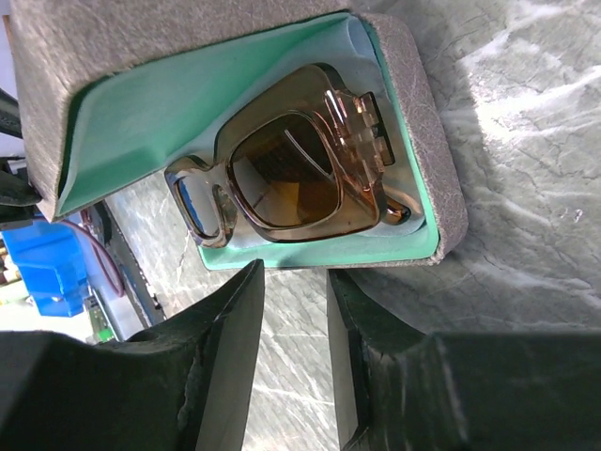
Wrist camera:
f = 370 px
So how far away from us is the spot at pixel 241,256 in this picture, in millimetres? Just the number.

177

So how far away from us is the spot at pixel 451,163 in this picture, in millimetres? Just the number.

95

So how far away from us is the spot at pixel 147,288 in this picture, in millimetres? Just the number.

423

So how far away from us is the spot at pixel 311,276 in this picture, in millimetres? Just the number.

169

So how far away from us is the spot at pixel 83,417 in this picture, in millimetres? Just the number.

36

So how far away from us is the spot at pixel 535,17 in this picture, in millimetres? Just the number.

76

